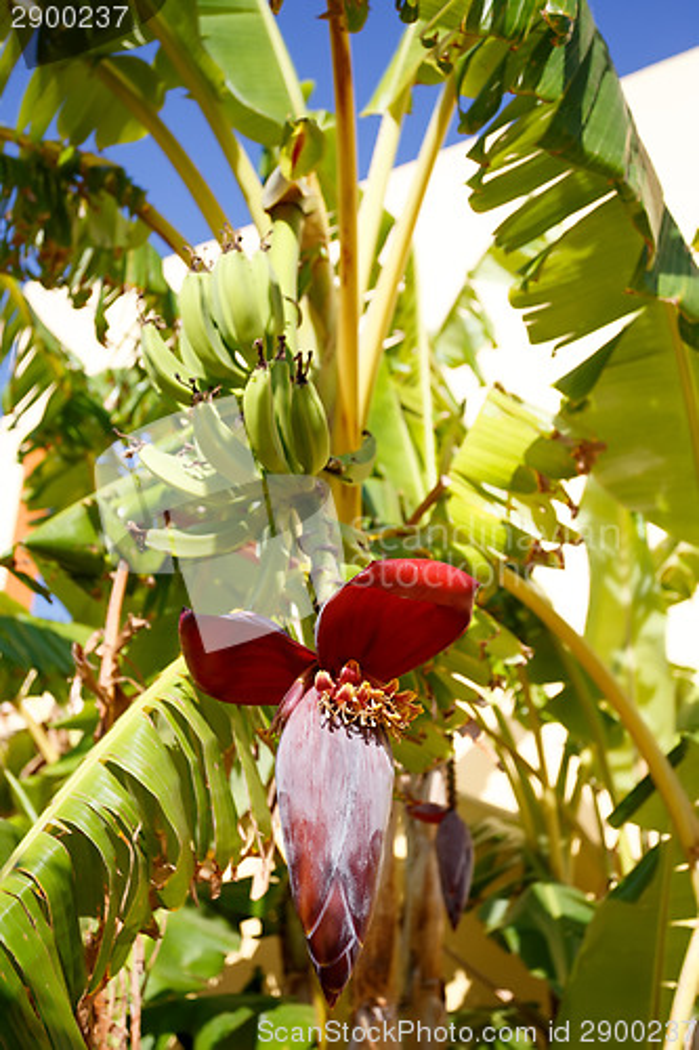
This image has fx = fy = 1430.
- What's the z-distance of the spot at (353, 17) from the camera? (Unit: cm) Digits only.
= 144.0
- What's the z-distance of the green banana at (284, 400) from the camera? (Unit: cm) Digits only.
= 126.0
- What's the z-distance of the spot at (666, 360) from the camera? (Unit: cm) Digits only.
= 175.3
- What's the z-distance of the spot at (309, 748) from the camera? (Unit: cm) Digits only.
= 110.5
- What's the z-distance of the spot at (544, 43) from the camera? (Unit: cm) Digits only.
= 135.4
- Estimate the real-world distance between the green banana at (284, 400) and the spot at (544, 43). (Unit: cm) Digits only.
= 43.2
